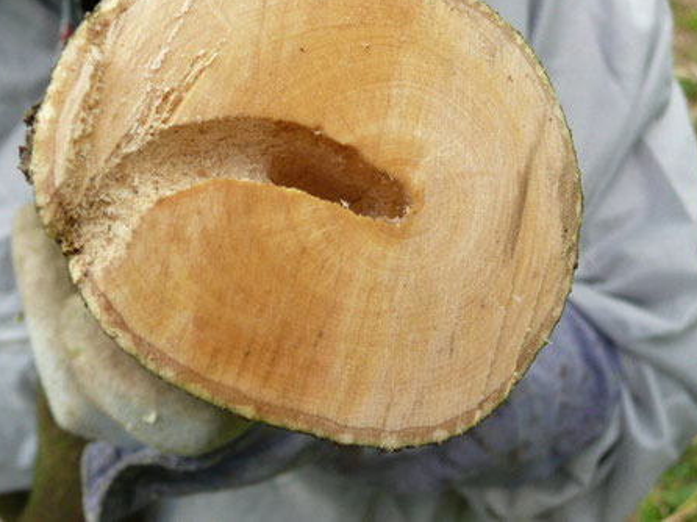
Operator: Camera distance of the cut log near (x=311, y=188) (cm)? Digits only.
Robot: 38.1
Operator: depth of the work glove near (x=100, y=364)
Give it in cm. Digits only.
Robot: 45.6
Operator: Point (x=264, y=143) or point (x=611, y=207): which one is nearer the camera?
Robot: point (x=264, y=143)
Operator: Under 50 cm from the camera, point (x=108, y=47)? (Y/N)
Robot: Y
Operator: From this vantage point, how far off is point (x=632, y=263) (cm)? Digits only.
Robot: 59.6
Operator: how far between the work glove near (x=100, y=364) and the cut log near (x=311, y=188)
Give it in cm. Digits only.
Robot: 12.2
